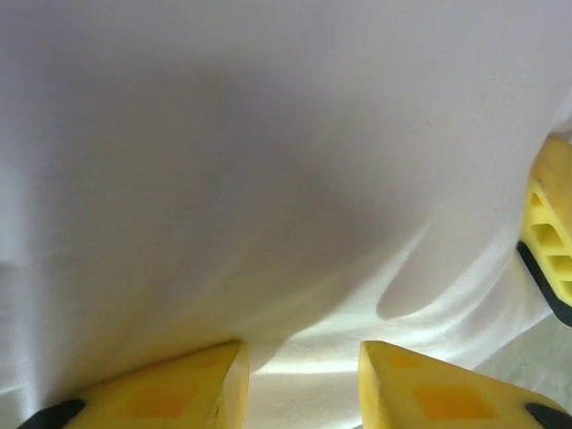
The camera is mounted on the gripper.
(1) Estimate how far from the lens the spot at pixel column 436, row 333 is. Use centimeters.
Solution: 14.0 cm.
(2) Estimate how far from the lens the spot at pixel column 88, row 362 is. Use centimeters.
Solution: 8.0 cm.
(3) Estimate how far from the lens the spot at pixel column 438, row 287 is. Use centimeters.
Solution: 12.7 cm.
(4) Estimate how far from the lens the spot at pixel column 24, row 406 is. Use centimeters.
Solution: 7.6 cm.
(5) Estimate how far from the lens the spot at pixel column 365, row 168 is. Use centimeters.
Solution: 9.5 cm.
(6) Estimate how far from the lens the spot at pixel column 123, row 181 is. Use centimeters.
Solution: 7.3 cm.
